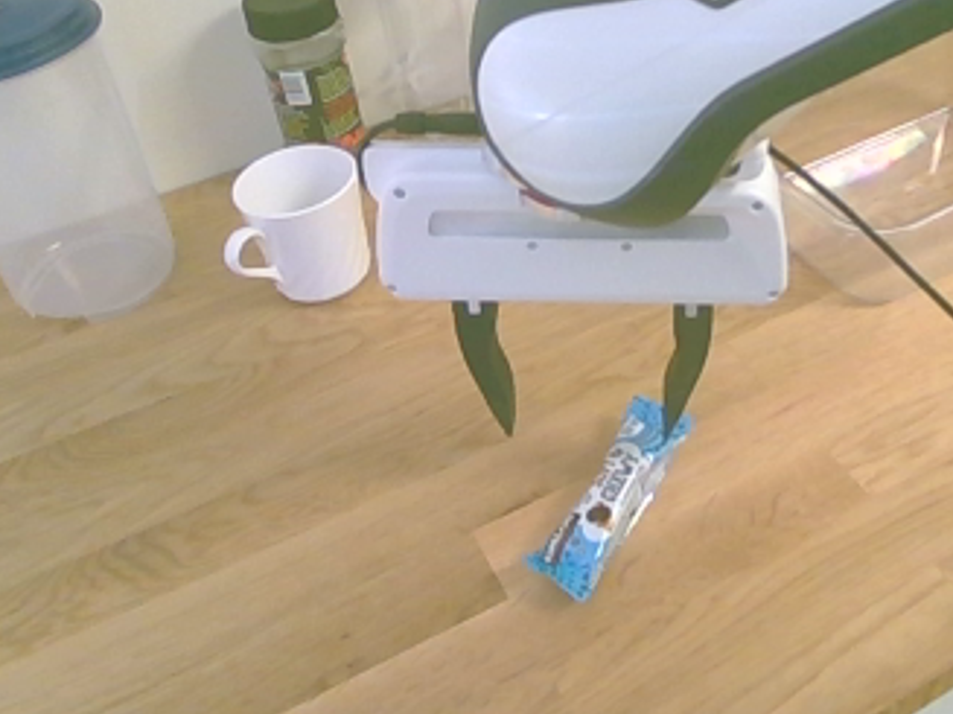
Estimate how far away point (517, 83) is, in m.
0.35
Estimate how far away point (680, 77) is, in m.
0.33
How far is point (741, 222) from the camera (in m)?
0.53
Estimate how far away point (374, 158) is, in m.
0.54
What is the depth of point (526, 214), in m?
0.54
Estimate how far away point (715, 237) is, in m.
0.54
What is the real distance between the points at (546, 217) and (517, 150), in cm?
17.4
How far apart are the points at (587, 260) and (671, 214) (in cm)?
18.6
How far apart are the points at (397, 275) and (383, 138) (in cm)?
6.9
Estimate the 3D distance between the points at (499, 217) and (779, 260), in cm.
13.3
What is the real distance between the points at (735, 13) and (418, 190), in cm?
25.5
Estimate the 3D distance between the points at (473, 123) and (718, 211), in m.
0.12
